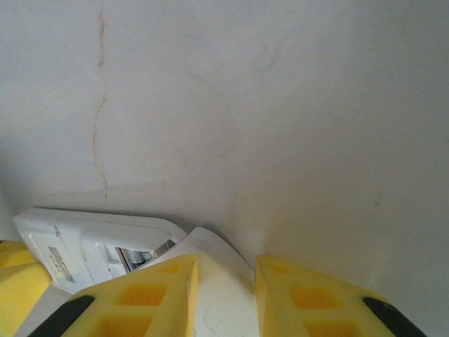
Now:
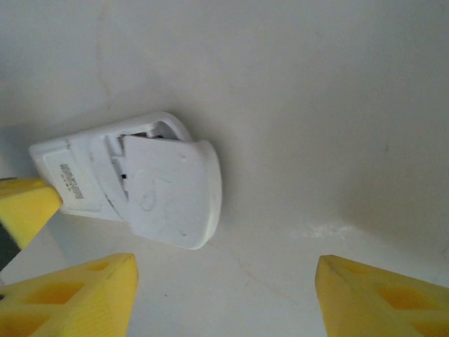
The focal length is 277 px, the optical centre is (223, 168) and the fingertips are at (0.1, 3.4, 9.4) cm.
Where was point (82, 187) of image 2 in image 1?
[73, 273]
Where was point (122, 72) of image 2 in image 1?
[120, 168]
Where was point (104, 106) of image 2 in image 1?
[100, 193]
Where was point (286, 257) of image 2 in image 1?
out of view
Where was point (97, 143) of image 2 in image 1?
[92, 249]
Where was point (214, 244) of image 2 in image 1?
out of view
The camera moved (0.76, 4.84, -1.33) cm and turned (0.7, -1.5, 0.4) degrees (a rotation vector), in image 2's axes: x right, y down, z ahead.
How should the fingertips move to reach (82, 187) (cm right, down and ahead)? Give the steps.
In image 1: (73, 273)
Lens distortion: small
Without the rotation = (73, 273) rotated by (-0.7, 1.5, -0.4) degrees = (82, 276)
Parallax in y = 276 - 187 = 89 px
Pixels from centre = 276 - 168 = 108 px
Depth = (focal length × move down - pixels from centre × move ahead) / parallax = (277 × 4.84 - 108 × (-1.33)) / 89 = (1340.68 - (-143.64)) / 89 = 1484.32 / 89 = 16.7 cm
Right of the camera = (x - centre x) × depth / focal length = (82 - 223) × 16.7 / 277 = -8.5 cm
Down from the camera = (y - centre y) × depth / focal length = (187 - 168) × 16.7 / 277 = 1.1 cm
Offset = (right, down, depth) - fingertips = (-8.5, 1.1, 16.7) - (0.1, 3.4, 9.4) = (-8.6, -2.3, 7.3) cm
Between the fingers? no
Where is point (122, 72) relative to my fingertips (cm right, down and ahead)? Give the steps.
In image 1: (120, 168)
Lens distortion: small
Without the rotation = (120, 168) rotated by (-0.7, 1.5, -0.4) degrees = (128, 172)
Parallax in y = 172 - 72 = 100 px
Pixels from centre = 172 - 168 = 4 px
Depth = (focal length × move down - pixels from centre × move ahead) / parallax = (277 × 4.84 - 4 × (-1.33)) / 100 = (1340.68 - (-5.32)) / 100 = 1346 / 100 = 13.5 cm
Right of the camera = (x - centre x) × depth / focal length = (122 - 223) × 13.5 / 277 = -4.9 cm
Down from the camera = (y - centre y) × depth / focal length = (72 - 168) × 13.5 / 277 = -4.7 cm
Offset = (right, down, depth) - fingertips = (-4.9, -4.7, 13.5) - (0.1, 3.4, 9.4) = (-5.0, -8.1, 4.1) cm
Between the fingers? no
